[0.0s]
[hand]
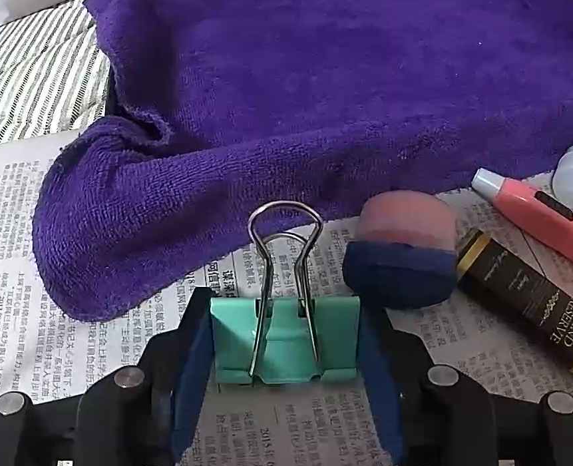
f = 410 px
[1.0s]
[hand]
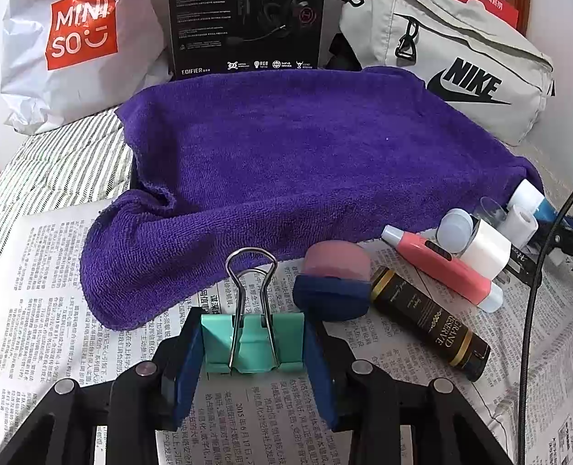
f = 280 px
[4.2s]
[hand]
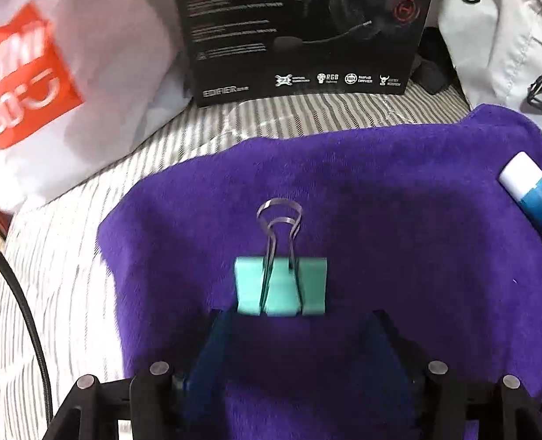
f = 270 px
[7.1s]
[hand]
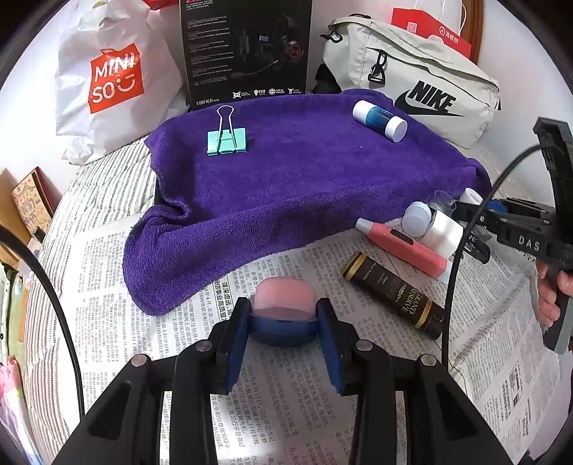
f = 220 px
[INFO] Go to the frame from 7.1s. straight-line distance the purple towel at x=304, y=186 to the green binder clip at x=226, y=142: 10.1 centimetres.
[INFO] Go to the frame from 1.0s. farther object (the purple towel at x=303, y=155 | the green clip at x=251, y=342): The purple towel.
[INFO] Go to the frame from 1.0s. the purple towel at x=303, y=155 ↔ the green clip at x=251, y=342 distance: 15.1 centimetres.
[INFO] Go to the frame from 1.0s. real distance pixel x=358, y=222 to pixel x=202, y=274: 8.3 centimetres.
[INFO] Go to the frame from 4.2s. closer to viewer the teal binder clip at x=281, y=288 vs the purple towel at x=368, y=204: The teal binder clip.
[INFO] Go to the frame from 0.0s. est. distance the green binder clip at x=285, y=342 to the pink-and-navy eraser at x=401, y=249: 4.4 centimetres.
